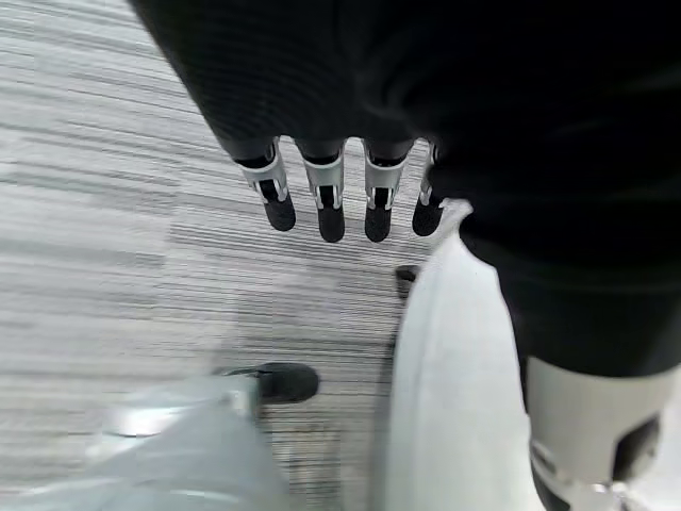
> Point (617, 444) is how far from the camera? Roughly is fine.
~7cm
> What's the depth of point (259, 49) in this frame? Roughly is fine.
~6cm
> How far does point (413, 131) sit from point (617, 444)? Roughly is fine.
~8cm
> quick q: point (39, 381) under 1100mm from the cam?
yep
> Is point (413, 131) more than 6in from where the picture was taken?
nope
